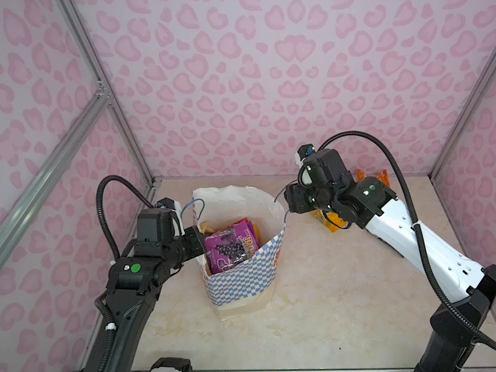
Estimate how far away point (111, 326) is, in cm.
42.1
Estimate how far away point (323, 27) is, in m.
0.845
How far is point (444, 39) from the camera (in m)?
0.866
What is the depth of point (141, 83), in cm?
94.6
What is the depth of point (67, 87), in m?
0.795
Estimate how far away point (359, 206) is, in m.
0.509
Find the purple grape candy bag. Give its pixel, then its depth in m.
(223, 249), 0.796 m
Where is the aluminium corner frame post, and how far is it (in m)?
(69, 6), 0.757 m
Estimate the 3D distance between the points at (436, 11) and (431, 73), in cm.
17.3
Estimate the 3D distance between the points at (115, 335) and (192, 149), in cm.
82.7
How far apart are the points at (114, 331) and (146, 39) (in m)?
0.791
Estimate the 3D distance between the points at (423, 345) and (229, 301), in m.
0.553
